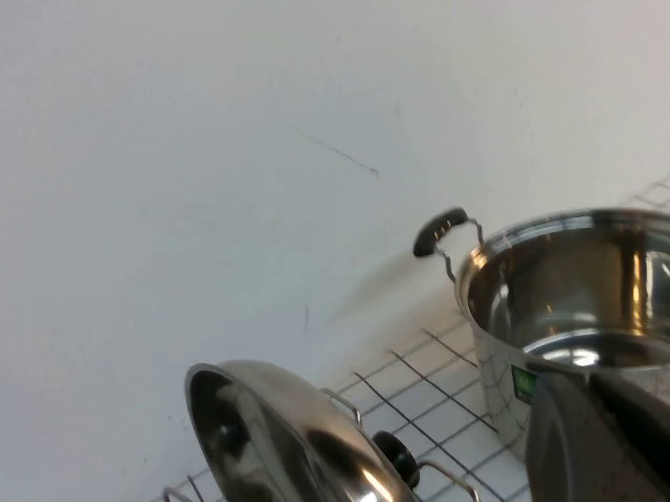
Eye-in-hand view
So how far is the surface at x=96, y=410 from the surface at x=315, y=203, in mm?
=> roughly 257 millimeters
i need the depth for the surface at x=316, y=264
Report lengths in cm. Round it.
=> roughly 60 centimeters
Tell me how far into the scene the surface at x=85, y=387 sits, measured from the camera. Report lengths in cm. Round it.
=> roughly 52 centimeters
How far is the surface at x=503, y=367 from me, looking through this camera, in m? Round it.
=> roughly 0.47 meters
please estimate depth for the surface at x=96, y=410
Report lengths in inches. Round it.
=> roughly 21 inches
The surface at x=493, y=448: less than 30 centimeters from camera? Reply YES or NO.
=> NO
